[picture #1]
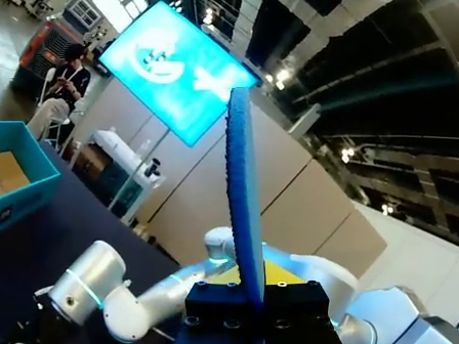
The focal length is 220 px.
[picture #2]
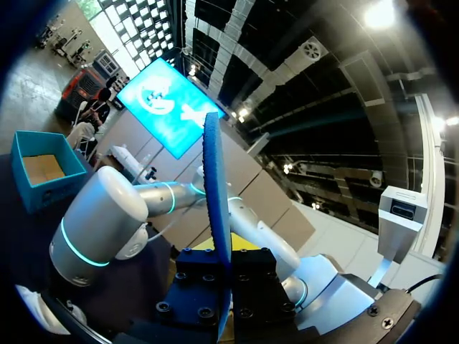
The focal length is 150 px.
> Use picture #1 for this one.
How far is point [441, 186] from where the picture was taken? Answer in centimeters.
368
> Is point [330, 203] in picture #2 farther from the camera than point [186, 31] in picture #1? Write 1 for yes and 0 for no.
1
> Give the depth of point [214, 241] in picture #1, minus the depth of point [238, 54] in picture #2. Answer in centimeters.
-328
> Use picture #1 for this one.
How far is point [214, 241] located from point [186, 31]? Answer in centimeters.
138
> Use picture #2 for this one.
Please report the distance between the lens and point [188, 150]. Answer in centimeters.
207
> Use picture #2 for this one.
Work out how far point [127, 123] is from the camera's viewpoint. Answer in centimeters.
186
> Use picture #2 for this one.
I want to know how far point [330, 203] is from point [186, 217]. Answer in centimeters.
695
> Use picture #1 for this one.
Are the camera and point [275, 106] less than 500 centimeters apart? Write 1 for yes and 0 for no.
0
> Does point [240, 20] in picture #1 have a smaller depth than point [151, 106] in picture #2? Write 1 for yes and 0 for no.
0
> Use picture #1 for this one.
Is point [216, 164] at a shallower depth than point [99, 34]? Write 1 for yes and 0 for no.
1
